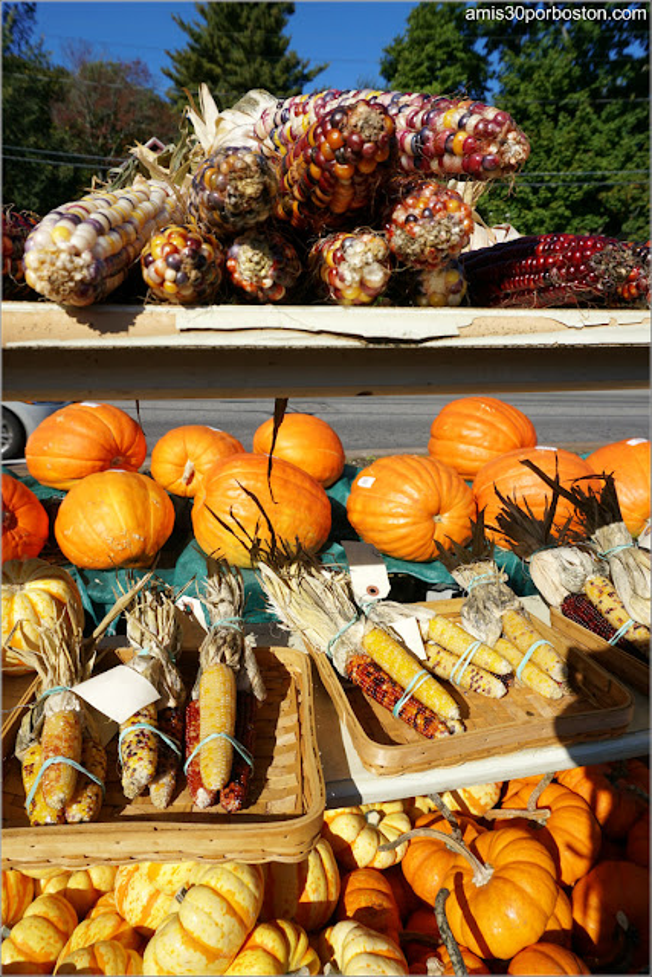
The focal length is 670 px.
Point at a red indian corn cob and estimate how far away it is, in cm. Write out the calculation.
Position in the image: (238, 764)
Opposite edges: (232, 812), (249, 692)
Span in the image = √((249 - 232)² + (812 - 692)²) = 121 px
Real span ≈ 12.3 cm
Distance = focal length × real span / span in the image = 670 × 12.3 / 121 = 68.1 cm
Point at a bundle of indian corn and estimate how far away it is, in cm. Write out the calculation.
Position in the image: (222, 699)
Opposite edges: (222, 806), (228, 565)
Span in the image = √((228 - 222)² + (806 - 565)²) = 241 px
Real span ≈ 26.1 cm
Distance = focal length × real span / span in the image = 670 × 26.1 / 241 = 72.6 cm
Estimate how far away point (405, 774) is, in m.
0.688
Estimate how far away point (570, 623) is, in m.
0.897
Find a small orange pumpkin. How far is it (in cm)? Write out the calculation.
Position in the image: (409, 507)
Opposite edges: (348, 499), (474, 515)
Span in the image = √((474 - 348)² + (515 - 499)²) = 127 px
Real span ≈ 24.1 cm
Distance = focal length × real span / span in the image = 670 × 24.1 / 127 = 127.1 cm
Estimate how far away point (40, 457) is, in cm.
136.7
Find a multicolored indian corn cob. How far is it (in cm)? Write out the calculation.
Position in the image: (95, 241)
Opposite edges: (31, 286), (171, 188)
Span in the image = √((171 - 31)² + (286 - 188)²) = 171 px
Real span ≈ 12.6 cm
Distance = focal length × real span / span in the image = 670 × 12.6 / 171 = 49.4 cm
